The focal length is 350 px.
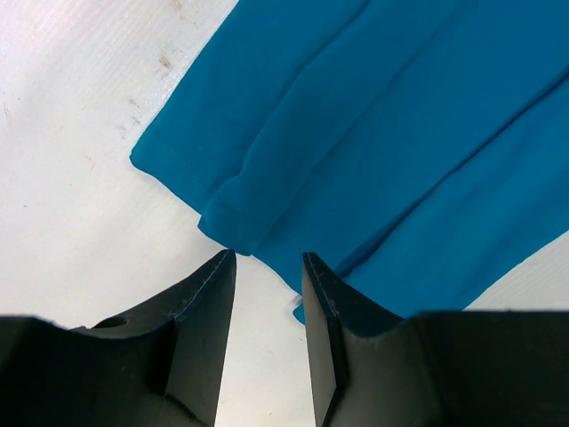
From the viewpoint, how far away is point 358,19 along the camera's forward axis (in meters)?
0.171

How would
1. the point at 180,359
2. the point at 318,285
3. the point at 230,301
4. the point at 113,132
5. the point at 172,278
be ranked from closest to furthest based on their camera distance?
1. the point at 180,359
2. the point at 318,285
3. the point at 230,301
4. the point at 113,132
5. the point at 172,278

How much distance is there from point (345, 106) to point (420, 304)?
136 millimetres

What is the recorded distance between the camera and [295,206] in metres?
0.213

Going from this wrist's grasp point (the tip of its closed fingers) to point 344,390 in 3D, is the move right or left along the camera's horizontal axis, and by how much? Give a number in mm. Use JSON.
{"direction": "right", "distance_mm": 18}

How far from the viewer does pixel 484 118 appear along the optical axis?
189 mm

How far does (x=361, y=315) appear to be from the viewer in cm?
8.0

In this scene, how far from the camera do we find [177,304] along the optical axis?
0.287 feet

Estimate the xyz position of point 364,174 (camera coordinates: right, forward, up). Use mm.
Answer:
(49, 204, 26)

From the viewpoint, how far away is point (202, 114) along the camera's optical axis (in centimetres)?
19.3

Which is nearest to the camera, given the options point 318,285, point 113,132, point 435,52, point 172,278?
point 318,285

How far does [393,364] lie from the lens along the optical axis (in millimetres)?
46

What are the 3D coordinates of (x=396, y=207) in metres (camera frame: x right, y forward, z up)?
(0.070, 0.210, 0.007)

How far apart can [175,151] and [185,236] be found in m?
0.056

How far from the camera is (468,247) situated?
0.694ft

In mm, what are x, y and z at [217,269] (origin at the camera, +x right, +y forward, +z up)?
(-22, 118, -17)

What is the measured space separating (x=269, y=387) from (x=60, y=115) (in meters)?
0.238

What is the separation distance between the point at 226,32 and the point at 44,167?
14.0 cm

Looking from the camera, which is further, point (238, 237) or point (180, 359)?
point (238, 237)

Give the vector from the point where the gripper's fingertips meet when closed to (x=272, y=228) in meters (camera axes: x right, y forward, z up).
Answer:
(0.000, 0.069, 0.011)

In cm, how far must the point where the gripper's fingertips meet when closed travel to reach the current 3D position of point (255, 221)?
5.0

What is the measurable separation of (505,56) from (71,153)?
25.0 centimetres

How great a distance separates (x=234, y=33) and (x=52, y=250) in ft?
0.610

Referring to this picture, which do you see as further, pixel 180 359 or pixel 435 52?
pixel 435 52

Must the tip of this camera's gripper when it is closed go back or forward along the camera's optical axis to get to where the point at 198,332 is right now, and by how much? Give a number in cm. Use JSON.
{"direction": "back", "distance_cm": 6.3}

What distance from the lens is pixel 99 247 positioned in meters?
0.233

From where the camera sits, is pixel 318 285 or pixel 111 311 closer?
pixel 318 285
